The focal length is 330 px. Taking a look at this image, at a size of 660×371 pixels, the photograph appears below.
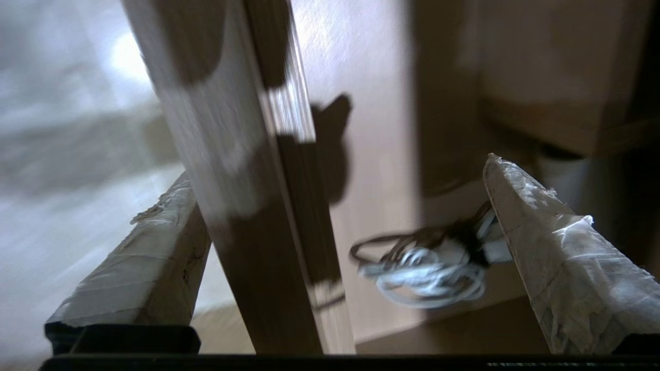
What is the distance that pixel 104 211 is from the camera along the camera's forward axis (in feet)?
1.869
